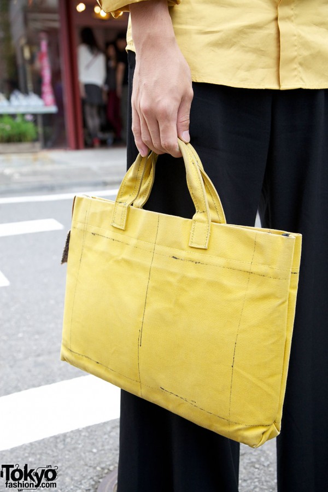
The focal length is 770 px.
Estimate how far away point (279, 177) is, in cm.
130.6
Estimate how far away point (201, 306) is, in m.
1.162
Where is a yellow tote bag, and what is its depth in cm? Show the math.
Position in the image: (183, 305)
Endpoints: (87, 196), (280, 428)
Span in pixels = sqrt((280 - 87)**2 + (428 - 196)**2) = 302 px
True span ~ 46.1 cm
Depth = focal length * true span / span in pixels = 770 * 46.1 / 302 = 117.5 cm
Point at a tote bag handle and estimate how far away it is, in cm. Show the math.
Position in the image: (195, 187)
Endpoints: (122, 181), (222, 208)
Span in pixels = sqrt((222 - 122)**2 + (208 - 181)**2) = 104 px
True span ~ 15.9 cm
Depth = focal length * true span / span in pixels = 770 * 15.9 / 104 = 117.7 cm
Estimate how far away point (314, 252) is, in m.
1.331
